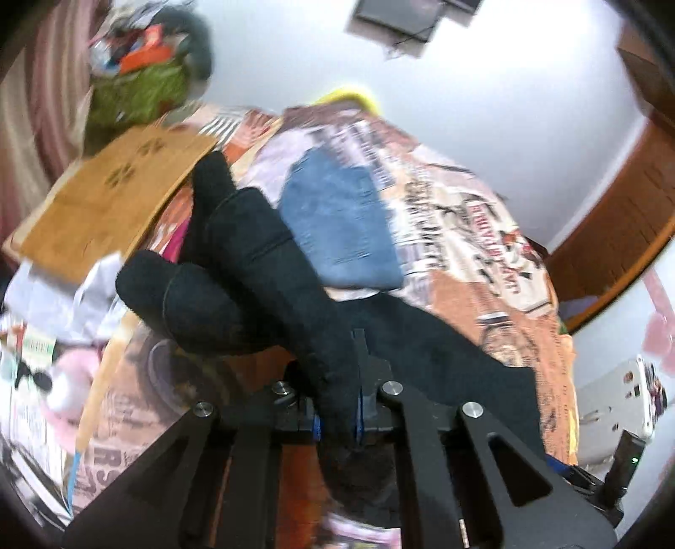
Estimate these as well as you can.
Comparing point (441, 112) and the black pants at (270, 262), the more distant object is point (441, 112).
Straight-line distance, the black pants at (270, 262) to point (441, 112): sixty-three inches.
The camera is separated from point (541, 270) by twenty inches.
